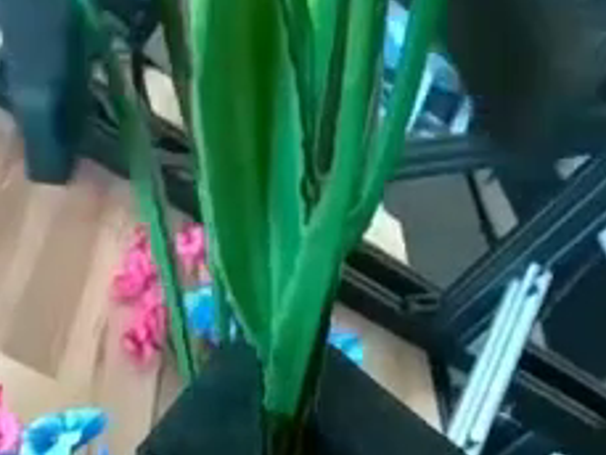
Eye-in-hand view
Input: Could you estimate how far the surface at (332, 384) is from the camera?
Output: The surface at (332, 384) sits about 9.1 centimetres away.
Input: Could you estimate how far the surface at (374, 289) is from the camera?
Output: The surface at (374, 289) sits about 68.1 centimetres away.
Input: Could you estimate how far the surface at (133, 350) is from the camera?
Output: The surface at (133, 350) sits about 48.0 centimetres away.
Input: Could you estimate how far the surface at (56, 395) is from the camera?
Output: The surface at (56, 395) sits about 42.1 centimetres away.
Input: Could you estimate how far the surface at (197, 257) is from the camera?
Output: The surface at (197, 257) sits about 53.0 centimetres away.
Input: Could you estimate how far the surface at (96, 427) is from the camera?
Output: The surface at (96, 427) sits about 32.3 centimetres away.
